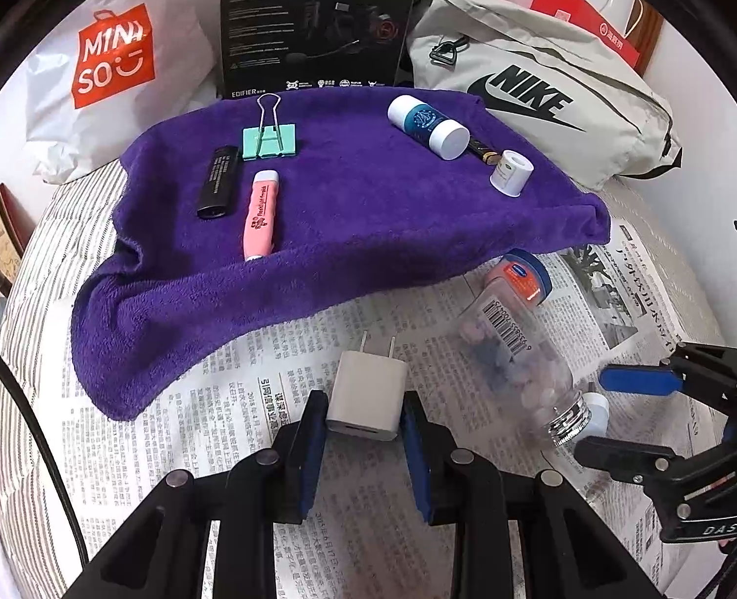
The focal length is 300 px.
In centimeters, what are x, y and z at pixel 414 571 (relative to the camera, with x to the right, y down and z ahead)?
(1.9, 10.8, 8.3)

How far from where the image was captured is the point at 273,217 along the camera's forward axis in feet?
0.522

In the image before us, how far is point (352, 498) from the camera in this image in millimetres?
101

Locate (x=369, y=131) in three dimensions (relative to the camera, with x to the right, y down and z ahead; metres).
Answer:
(0.002, -0.156, 0.249)

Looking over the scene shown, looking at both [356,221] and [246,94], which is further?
[246,94]

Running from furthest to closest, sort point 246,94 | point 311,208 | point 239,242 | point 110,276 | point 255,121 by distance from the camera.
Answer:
1. point 246,94
2. point 255,121
3. point 311,208
4. point 239,242
5. point 110,276

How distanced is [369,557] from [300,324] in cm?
11.0

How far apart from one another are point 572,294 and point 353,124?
0.239 metres

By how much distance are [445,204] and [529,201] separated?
3.63 inches

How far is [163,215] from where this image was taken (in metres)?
0.157

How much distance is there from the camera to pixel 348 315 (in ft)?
0.487

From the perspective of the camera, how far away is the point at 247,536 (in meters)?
0.045

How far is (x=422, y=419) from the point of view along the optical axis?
0.313ft

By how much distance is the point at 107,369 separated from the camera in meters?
0.088

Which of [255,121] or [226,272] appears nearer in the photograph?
[226,272]

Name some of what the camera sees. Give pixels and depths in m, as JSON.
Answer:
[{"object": "charger", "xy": [367, 398], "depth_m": 0.104}, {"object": "newspaper", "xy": [250, 405], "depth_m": 0.118}, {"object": "purple towel", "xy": [348, 218], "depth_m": 0.179}]

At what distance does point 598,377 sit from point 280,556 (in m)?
0.203

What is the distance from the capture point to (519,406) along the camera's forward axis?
4.75 inches
